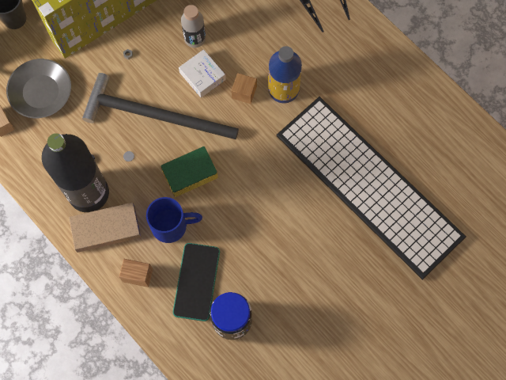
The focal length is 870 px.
Estimate how far from the lens the surface at <223, 317> is. (in cm) Round it.
Roughly 166 cm.

How far back from the lens is the jar at <231, 316> in cm? Round it.
166 cm or so.

Need depth of the hammer at <149, 111> from the camera. (in cm) Round it.
Depth: 188 cm.

